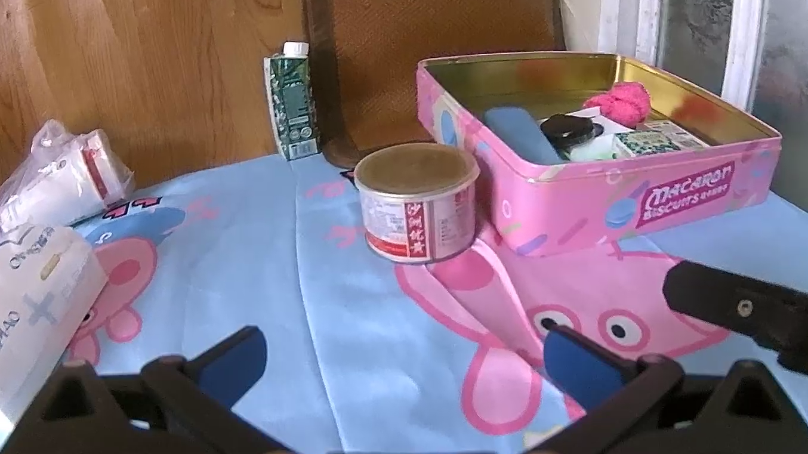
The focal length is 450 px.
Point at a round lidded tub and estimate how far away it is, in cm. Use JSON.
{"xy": [419, 205], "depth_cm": 27.7}
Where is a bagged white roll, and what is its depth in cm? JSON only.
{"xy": [61, 181], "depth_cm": 35.3}
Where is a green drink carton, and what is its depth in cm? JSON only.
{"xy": [290, 110], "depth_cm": 46.6}
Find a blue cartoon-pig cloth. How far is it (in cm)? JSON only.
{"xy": [311, 295], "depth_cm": 27.9}
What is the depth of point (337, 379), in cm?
22.1
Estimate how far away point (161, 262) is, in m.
0.315
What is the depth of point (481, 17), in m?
0.531
